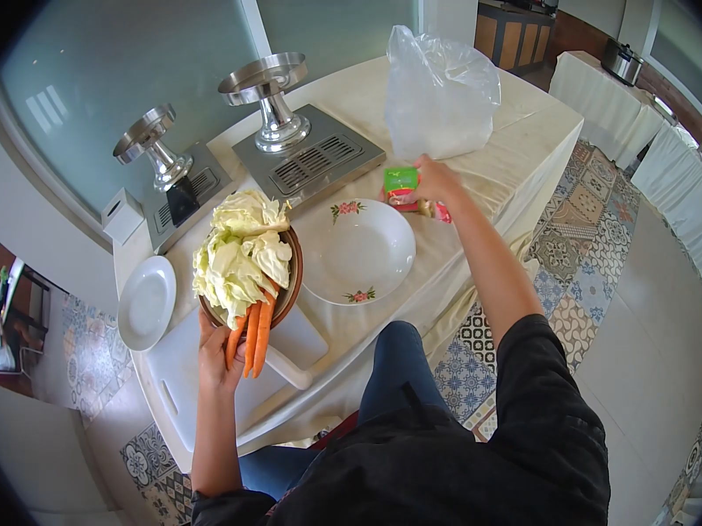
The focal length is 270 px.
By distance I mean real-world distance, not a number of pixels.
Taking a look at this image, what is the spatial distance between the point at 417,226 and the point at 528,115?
617 millimetres

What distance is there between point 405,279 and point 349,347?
14.0 cm

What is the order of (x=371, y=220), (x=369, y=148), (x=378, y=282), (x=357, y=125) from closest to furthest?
(x=378, y=282) < (x=371, y=220) < (x=369, y=148) < (x=357, y=125)

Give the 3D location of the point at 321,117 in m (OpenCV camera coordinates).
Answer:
(-0.081, -0.379, 0.627)

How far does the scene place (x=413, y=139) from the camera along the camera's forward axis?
476mm

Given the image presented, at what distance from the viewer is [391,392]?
1.736ft

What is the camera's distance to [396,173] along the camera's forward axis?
51.5cm

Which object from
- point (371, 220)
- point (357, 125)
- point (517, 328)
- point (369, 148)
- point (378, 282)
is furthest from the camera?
point (357, 125)

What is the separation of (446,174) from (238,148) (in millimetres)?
538

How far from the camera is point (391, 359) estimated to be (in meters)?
0.626

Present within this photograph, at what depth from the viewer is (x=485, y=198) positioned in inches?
19.31

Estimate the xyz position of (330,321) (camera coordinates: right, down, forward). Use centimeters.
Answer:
(-3.3, 9.4, 42.9)

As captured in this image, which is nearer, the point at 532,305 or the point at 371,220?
the point at 532,305

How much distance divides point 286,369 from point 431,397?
0.328 metres

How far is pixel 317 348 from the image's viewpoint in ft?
1.350

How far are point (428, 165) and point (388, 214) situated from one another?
11.6cm

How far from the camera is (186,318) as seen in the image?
466 millimetres

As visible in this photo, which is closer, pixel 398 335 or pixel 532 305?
pixel 532 305

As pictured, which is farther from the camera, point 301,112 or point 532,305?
point 301,112

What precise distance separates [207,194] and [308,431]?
82.0 cm

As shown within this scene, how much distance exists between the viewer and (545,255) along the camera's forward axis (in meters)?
1.163

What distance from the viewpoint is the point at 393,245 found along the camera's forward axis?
17.52 inches

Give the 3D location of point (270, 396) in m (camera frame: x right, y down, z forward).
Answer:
(-0.133, 0.216, 0.388)
